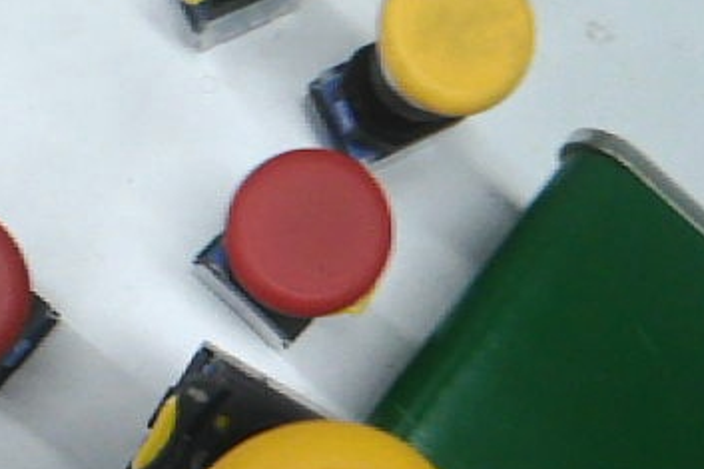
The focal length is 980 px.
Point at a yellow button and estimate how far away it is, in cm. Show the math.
Location: (455, 32)
Opposite edges: (379, 33), (533, 33)
Span in pixels = 533 - 379 = 154 px
Physical span ≈ 3.7 cm
Depth = focal length · physical span / span in pixels = 980 · 3.7 / 154 = 23.5 cm
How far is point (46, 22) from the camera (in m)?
0.279
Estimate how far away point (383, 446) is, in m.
0.124
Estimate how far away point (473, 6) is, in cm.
22.6
